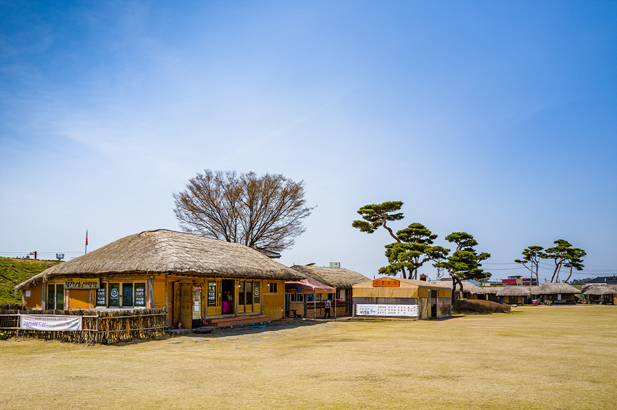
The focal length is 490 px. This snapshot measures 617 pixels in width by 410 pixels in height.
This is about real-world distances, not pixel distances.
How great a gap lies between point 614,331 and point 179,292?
67.2 ft

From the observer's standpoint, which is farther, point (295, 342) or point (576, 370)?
point (295, 342)

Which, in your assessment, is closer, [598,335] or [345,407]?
[345,407]

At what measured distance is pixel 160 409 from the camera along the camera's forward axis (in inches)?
322

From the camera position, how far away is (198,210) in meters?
41.9

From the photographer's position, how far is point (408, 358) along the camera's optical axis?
46.0 ft

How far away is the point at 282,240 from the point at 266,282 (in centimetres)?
1384

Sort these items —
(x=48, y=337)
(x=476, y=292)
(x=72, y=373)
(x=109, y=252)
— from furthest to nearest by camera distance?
(x=476, y=292) > (x=109, y=252) > (x=48, y=337) > (x=72, y=373)

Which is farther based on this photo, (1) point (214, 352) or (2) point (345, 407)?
(1) point (214, 352)

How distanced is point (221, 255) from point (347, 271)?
773 inches

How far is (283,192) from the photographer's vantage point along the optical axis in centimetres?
4181

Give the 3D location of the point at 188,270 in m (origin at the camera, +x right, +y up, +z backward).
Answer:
(-5.16, -2.81, -21.30)

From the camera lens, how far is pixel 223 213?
42.1 m

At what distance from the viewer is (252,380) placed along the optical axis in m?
10.7

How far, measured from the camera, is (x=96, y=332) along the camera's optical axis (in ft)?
56.8

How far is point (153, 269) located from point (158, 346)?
4.42 meters

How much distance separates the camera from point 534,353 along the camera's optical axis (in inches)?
590

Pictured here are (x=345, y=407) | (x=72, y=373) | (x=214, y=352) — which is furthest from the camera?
(x=214, y=352)

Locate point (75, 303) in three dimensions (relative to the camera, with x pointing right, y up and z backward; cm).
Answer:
(-1149, -485, -2441)

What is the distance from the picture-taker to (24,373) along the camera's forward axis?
1178cm

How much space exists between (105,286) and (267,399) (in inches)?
679

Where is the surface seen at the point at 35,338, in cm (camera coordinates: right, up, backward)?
(-1036, -507, -1877)

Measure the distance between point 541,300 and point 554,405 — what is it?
7160cm
